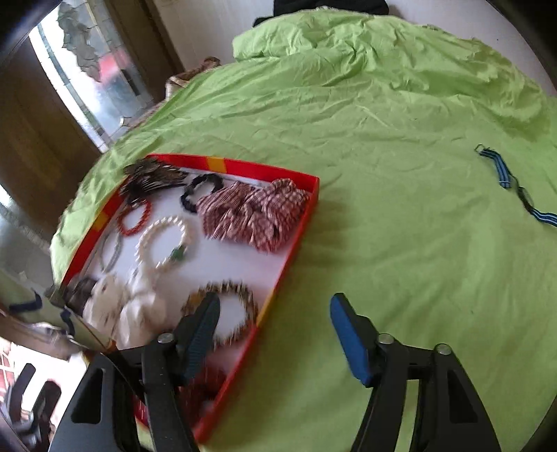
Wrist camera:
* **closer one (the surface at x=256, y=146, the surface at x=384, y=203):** surface at x=384, y=203
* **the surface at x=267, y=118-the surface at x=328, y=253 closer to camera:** surface at x=328, y=253
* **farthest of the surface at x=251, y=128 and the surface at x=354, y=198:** surface at x=251, y=128
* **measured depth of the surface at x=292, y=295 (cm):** 16.7
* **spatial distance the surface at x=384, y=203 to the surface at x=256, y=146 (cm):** 17.7
